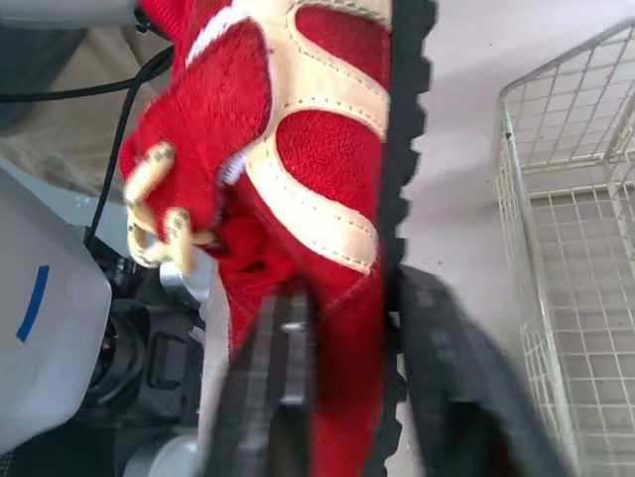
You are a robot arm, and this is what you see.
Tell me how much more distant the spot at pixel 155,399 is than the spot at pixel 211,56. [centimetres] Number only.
29.7

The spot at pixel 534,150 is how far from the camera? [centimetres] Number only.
27.9

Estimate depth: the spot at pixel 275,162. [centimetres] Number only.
8.1

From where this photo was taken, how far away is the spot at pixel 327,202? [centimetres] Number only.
8.2

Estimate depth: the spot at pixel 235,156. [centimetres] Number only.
8.2

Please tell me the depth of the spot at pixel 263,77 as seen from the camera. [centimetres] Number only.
7.7

